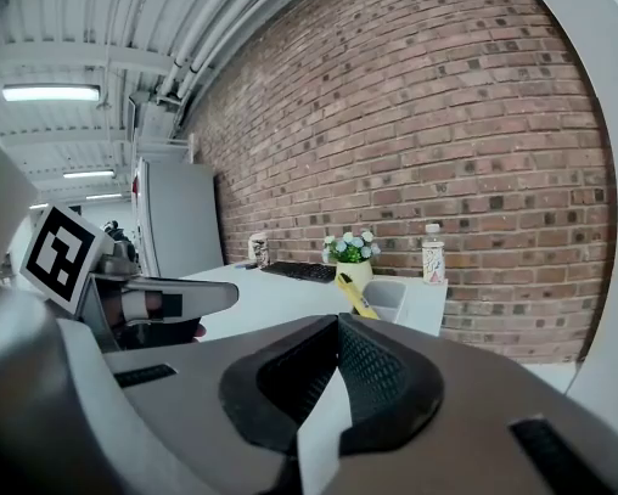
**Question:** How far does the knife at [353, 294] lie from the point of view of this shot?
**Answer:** The camera is separated from the knife at [353, 294] by 0.334 meters.

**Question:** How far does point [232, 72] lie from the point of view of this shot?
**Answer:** The camera is separated from point [232, 72] by 1.101 meters.

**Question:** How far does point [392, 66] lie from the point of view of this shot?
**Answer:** The camera is separated from point [392, 66] by 0.430 meters.

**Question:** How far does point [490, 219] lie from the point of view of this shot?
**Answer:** The camera is separated from point [490, 219] by 0.376 meters.

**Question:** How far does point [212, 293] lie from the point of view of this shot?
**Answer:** The camera is separated from point [212, 293] by 0.161 meters.

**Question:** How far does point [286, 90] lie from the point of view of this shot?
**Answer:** The camera is separated from point [286, 90] by 0.773 meters.

